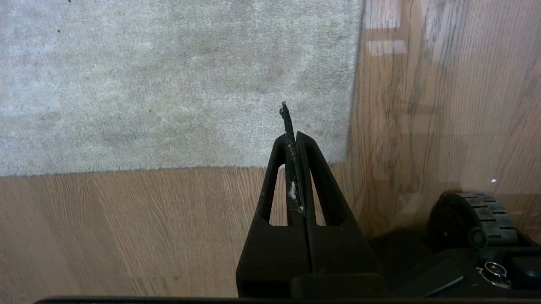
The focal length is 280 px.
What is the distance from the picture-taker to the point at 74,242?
61.6 cm

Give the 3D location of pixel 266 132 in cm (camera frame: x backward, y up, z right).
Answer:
(-45.8, 3.9, -0.6)

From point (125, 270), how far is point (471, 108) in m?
0.78

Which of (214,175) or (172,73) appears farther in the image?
(214,175)

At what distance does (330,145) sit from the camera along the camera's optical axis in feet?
1.53

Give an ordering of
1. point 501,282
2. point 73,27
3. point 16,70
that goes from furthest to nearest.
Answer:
point 16,70, point 73,27, point 501,282

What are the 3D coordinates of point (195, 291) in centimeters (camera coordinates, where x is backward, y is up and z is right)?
(-65.0, -32.4, -18.0)

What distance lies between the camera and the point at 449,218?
48.1 centimetres

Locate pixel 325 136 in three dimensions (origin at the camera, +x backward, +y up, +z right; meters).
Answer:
(-0.458, 0.033, 0.092)

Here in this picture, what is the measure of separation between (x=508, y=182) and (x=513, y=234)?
0.498 feet

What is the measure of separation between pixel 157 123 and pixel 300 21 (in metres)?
0.28

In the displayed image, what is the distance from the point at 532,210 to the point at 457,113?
0.28 metres

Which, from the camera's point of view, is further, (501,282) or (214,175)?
(214,175)

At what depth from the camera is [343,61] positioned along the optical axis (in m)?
0.41

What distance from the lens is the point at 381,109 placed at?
461mm

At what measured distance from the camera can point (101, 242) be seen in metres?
0.61

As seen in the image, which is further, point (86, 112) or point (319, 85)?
point (86, 112)

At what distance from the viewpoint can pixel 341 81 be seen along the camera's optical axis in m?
0.43

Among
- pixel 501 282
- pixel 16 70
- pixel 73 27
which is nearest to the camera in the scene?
pixel 501 282

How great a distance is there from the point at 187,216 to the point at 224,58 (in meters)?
0.32

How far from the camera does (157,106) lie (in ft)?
1.48

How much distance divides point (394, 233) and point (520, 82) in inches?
13.40

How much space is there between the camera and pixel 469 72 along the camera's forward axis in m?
0.43
